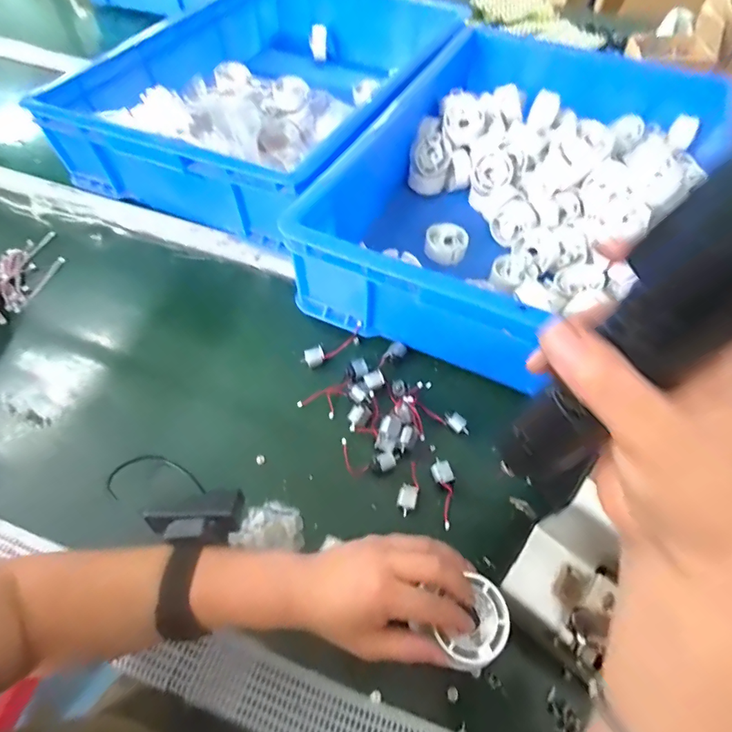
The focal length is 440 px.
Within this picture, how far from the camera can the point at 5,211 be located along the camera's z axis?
2.074ft

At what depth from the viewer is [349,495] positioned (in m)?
0.42

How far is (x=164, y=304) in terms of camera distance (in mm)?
560

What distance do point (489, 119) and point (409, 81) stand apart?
0.407ft

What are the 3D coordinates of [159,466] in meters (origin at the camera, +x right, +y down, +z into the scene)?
(-0.203, 0.099, 0.431)

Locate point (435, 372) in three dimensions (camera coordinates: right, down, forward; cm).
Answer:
(7.8, 0.7, 49.0)

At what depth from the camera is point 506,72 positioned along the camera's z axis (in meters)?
0.69

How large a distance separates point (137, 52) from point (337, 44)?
0.40 m

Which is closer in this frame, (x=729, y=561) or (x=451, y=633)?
(x=729, y=561)

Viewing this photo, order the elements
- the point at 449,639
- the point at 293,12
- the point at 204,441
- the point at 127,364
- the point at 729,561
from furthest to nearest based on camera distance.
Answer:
the point at 293,12 > the point at 127,364 > the point at 204,441 > the point at 449,639 > the point at 729,561

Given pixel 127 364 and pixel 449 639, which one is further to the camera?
pixel 127 364

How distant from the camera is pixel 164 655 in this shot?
346 mm

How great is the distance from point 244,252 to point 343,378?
0.772ft

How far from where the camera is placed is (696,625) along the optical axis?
15.5 cm

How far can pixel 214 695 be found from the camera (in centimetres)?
33.2

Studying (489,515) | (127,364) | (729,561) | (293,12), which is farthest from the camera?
(293,12)

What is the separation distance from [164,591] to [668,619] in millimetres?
308

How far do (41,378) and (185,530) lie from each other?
311 millimetres

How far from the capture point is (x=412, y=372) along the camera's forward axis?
491 millimetres

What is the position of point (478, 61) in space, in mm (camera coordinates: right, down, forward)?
(175, -475, 682)

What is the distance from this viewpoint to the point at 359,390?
1.514ft

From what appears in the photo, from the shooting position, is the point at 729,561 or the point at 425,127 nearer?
the point at 729,561

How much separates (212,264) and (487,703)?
0.55 m
